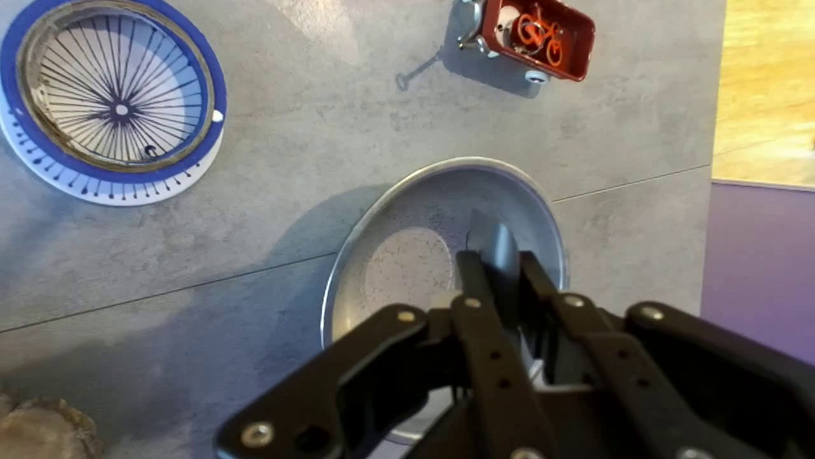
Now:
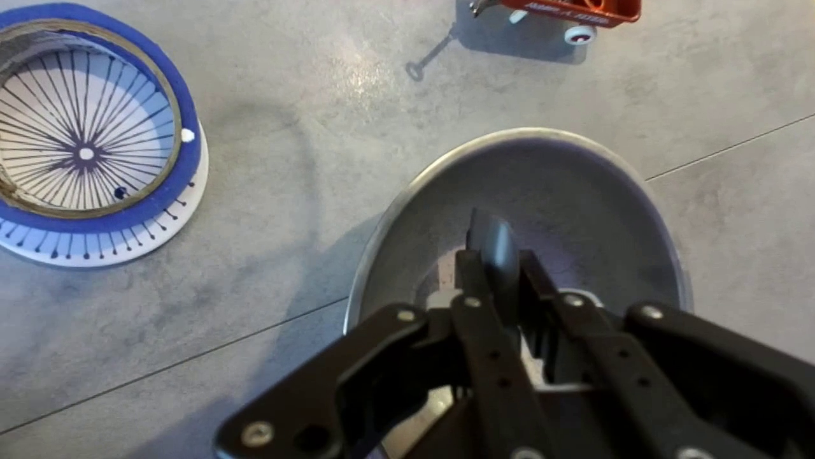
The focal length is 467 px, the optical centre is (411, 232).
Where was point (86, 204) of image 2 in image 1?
[117, 153]
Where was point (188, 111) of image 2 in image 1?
[221, 96]
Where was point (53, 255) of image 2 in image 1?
[83, 191]
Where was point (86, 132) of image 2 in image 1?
[123, 90]
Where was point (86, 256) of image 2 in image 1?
[111, 196]
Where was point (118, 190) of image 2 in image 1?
[148, 147]
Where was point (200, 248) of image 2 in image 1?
[203, 201]
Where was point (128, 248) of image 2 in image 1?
[147, 195]
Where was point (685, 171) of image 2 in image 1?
[589, 197]
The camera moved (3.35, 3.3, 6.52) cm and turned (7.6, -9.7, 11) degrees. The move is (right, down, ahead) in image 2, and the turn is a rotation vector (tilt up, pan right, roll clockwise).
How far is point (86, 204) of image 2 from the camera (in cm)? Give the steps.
Same point in image 1: (117, 153)
Lens distortion: small
With the camera's turn undone = (117, 153) rotated by (-7.6, 9.7, -11) degrees = (216, 264)
Shift in x = 216 - 86 = 130 px
Pixels from centre = 216 - 411 = -195 px
Depth = (focal length × move right - pixels from centre × move ahead) / shift = (467 × 3.35 - (-195) × 6.52) / 130 = (1564.45 - (-1271.4)) / 130 = 2835.85 / 130 = 21.8 cm
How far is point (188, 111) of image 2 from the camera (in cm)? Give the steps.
Same point in image 1: (221, 96)
Lens distortion: small
With the camera's turn undone = (221, 96) rotated by (-7.6, 9.7, -11) degrees = (296, 194)
Shift in x = 296 - 188 = 108 px
Pixels from centre = 296 - 411 = -115 px
Depth = (focal length × move right - pixels from centre × move ahead) / shift = (467 × 3.35 - (-115) × 6.52) / 108 = (1564.45 - (-749.8)) / 108 = 2314.25 / 108 = 21.4 cm
